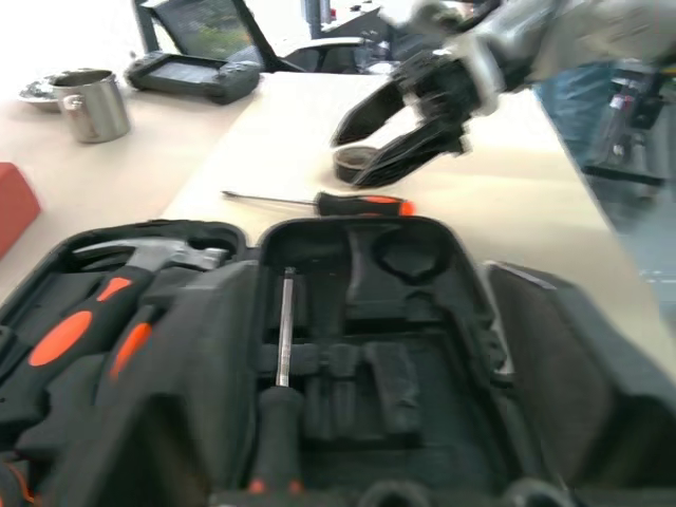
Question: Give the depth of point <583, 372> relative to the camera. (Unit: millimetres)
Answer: 67 millimetres

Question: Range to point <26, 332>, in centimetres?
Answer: 24.0 centimetres

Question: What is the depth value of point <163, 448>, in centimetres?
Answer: 6.4 centimetres

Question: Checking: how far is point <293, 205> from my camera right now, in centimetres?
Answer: 38.6 centimetres

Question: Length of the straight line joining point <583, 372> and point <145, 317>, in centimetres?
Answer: 23.4 centimetres

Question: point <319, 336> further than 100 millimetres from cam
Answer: yes

